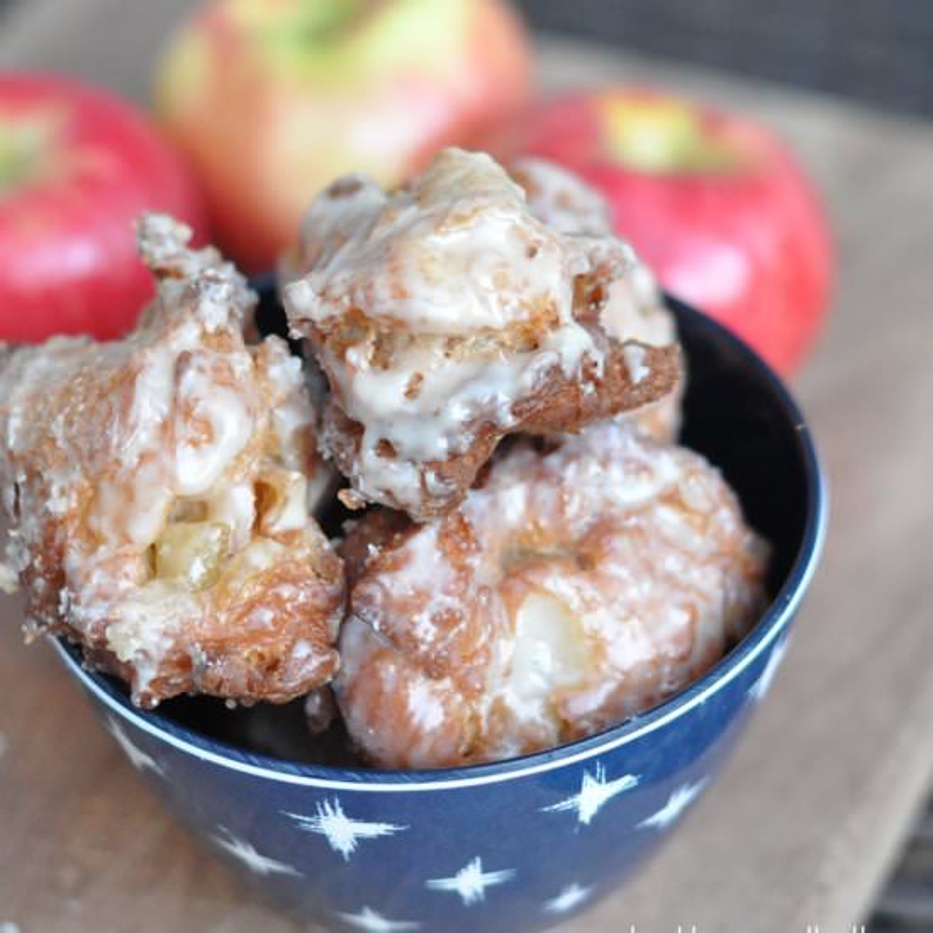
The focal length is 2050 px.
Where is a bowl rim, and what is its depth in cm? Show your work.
Location: (545, 757)
Edges: (199, 757), (823, 540)
Size in the image = sqrt((823 - 199)**2 + (757 - 540)**2) = 661 px
Actual size ~ 9.6 cm
Distance from the camera = focal length * actual size / size in the image = 2050 * 9.6 / 661 = 29.8 cm
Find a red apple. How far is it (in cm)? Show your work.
Location: (701, 207)
Edges: (558, 99), (823, 309)
Size in the image = sqrt((823 - 558)**2 + (309 - 99)**2) = 338 px
Actual size ~ 7.9 cm
Distance from the camera = focal length * actual size / size in the image = 2050 * 7.9 / 338 = 47.9 cm
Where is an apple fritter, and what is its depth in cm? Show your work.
Location: (541, 601)
Edges: (338, 696), (738, 513)
Size in the image = sqrt((738 - 338)**2 + (696 - 513)**2) = 440 px
Actual size ~ 6.6 cm
Distance from the camera = focal length * actual size / size in the image = 2050 * 6.6 / 440 = 30.8 cm
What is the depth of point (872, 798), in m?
0.377
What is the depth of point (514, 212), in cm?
29.3
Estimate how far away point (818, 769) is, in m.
0.382
